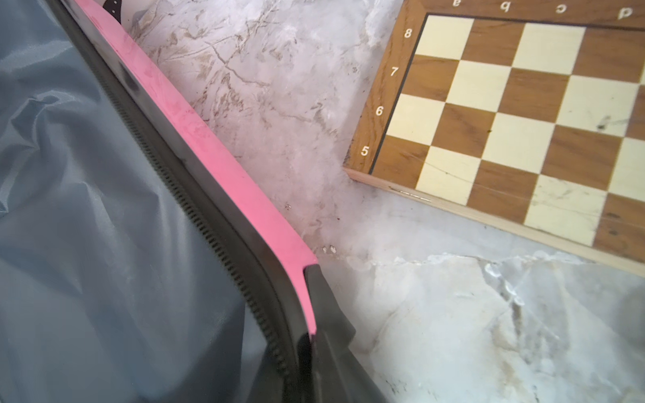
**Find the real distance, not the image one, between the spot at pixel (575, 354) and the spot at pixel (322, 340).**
0.147 m

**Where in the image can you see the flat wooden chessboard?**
(544, 120)

